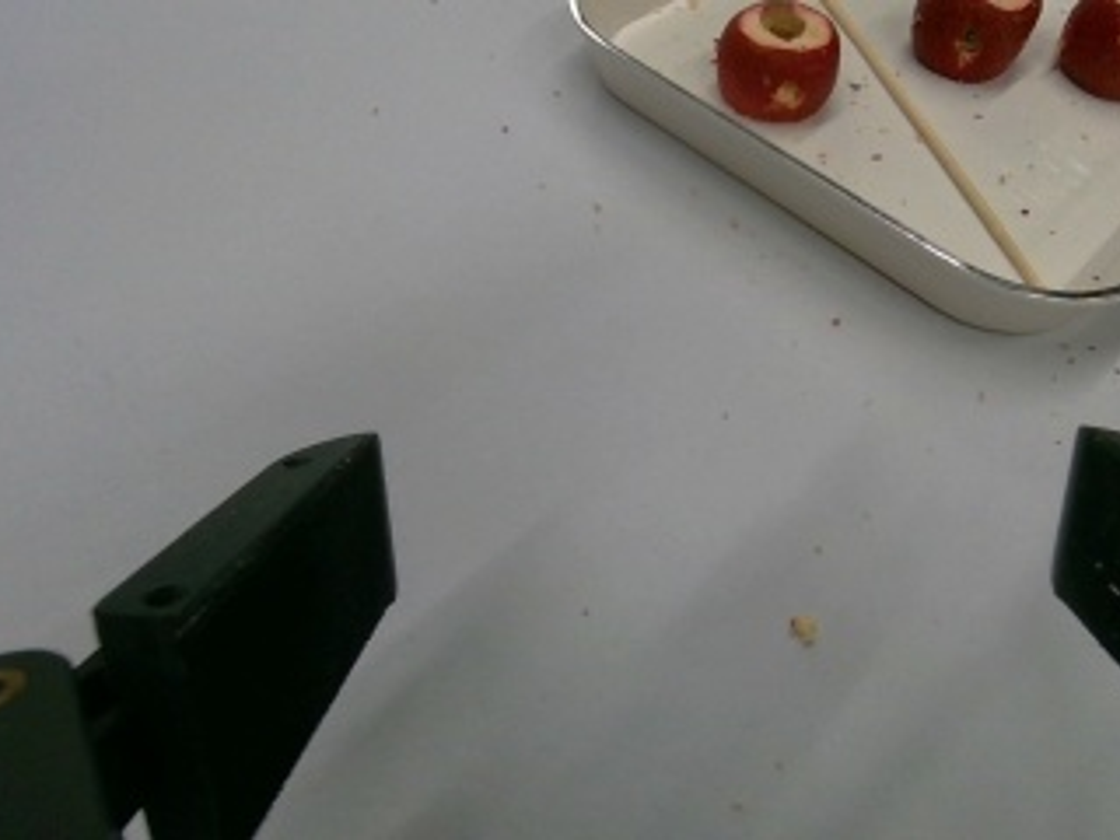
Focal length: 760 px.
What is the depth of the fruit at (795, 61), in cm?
17.2
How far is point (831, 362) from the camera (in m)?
0.149
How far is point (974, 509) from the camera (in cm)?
13.4
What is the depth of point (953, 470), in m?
0.138
